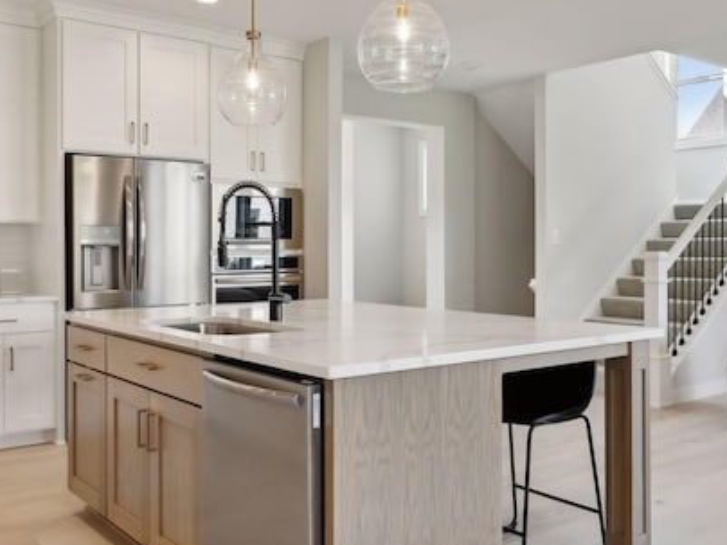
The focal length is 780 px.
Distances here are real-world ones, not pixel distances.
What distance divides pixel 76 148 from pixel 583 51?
12.1ft

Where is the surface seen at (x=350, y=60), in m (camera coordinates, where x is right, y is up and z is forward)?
(-0.11, 1.66, 6.04)

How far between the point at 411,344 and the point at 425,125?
16.8 feet

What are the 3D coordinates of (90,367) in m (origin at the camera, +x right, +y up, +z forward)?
(-1.11, -0.39, 3.15)

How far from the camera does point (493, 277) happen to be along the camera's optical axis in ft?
25.4

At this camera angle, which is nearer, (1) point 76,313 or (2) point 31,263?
(1) point 76,313

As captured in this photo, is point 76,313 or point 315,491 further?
point 76,313

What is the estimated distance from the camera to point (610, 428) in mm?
2671

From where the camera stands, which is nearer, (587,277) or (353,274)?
(587,277)

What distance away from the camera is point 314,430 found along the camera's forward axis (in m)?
1.92

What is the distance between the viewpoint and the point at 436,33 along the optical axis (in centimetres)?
288

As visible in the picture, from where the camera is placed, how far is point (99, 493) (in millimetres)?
3119

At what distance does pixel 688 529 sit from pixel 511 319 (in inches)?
46.4

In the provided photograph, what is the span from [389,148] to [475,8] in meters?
5.72

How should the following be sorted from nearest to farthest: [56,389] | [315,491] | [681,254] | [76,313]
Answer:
[315,491] < [76,313] < [56,389] < [681,254]

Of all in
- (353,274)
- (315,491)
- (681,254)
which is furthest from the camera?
(353,274)

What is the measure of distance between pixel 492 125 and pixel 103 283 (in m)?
4.27

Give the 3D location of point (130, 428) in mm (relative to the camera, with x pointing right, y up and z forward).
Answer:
(-856, -575, 2857)

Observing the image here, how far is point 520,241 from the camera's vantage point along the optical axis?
7958 mm

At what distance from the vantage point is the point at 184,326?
3063 mm

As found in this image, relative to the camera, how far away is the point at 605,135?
7.25 metres

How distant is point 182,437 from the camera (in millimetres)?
2537

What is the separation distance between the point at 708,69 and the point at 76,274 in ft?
23.3
